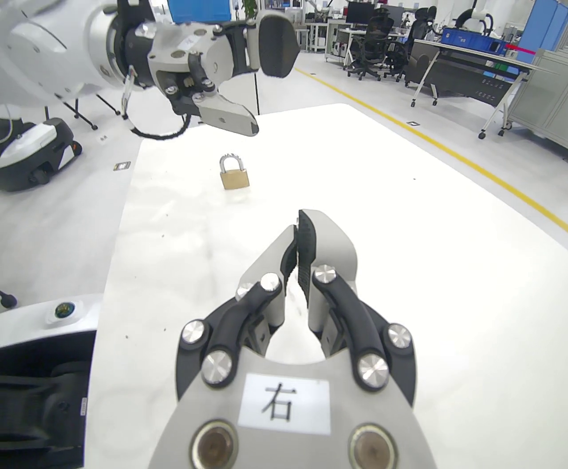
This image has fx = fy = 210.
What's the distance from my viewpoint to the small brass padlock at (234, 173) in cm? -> 36.0 centimeters
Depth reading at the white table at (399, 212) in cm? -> 32.1 centimeters
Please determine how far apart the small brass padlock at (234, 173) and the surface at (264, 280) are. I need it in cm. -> 30.7 centimeters
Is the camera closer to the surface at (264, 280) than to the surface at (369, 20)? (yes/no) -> yes
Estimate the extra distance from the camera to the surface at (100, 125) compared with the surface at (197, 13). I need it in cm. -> 100.7 centimeters
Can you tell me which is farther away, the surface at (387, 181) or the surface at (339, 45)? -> the surface at (339, 45)
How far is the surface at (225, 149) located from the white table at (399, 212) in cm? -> 38.4 centimeters
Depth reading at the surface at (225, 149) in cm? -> 48.1 centimeters
